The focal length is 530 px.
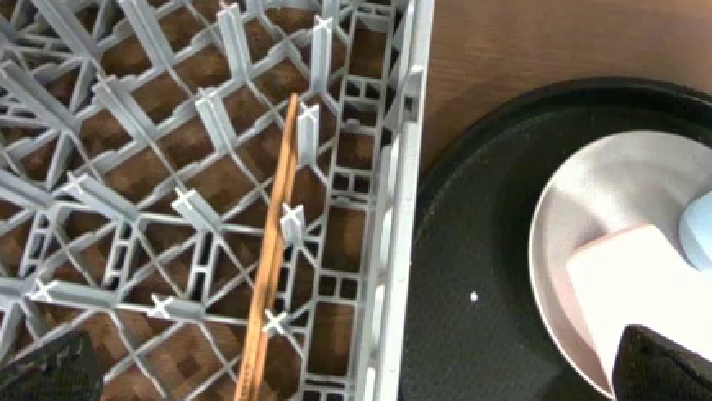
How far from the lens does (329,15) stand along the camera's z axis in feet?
1.168

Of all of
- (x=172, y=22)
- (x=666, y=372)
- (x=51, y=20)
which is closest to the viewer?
(x=666, y=372)

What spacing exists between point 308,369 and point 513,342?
131mm

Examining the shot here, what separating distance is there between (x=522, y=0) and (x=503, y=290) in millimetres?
230

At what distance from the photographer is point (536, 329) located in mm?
348

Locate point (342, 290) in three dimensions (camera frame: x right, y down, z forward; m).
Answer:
(-0.008, 0.055, 0.333)

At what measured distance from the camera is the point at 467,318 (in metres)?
0.345

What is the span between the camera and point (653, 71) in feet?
1.342

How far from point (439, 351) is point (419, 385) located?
0.024 meters

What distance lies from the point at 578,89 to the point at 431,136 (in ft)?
0.361

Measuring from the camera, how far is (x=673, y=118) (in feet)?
1.280

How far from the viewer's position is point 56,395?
84 millimetres

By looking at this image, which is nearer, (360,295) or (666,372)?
(666,372)

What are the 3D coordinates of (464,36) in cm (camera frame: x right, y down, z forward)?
(8.3, -12.6, 40.1)

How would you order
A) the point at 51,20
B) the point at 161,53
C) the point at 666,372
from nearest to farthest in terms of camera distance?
the point at 666,372 → the point at 51,20 → the point at 161,53

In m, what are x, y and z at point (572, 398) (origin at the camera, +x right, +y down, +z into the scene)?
(0.136, 0.124, 0.339)

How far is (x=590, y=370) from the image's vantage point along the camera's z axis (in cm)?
32.6

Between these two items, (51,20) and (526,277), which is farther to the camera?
(526,277)

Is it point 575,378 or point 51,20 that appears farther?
point 575,378

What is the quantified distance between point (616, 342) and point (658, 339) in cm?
24.6

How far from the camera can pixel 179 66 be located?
0.364 meters

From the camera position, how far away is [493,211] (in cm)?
36.3

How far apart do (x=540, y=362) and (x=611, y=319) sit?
5.8 cm
